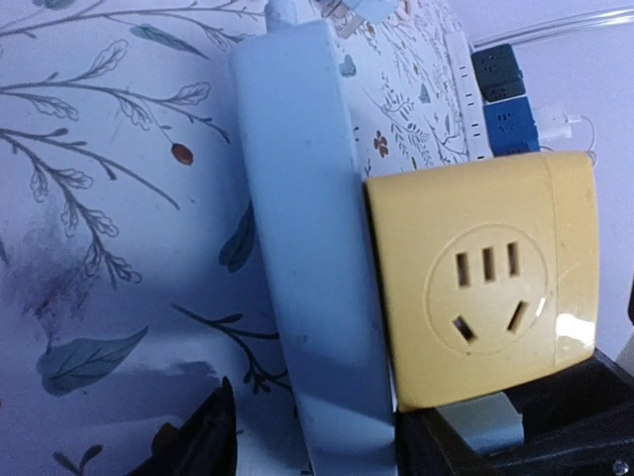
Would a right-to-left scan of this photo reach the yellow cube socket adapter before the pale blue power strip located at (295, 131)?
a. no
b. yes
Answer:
b. yes
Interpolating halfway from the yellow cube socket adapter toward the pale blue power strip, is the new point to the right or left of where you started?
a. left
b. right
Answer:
a. left
